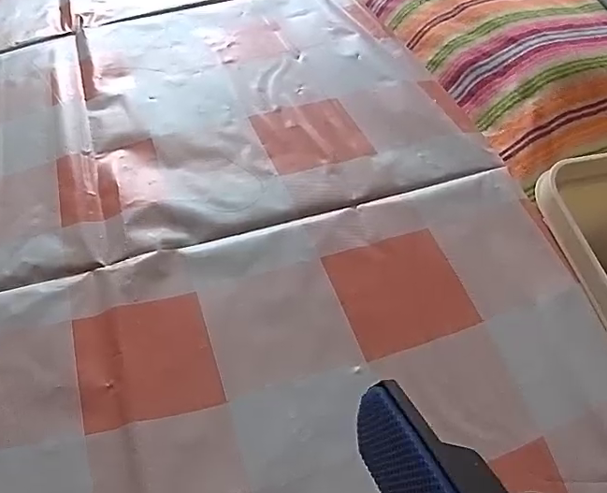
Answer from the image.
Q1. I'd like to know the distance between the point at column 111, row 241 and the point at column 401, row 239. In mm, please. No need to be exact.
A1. approximately 137 mm

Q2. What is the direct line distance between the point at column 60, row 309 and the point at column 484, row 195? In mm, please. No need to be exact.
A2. approximately 215 mm

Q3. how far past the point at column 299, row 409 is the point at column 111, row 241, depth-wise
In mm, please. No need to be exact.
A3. approximately 51 mm

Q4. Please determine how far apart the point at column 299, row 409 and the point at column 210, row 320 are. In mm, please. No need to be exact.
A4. approximately 54 mm

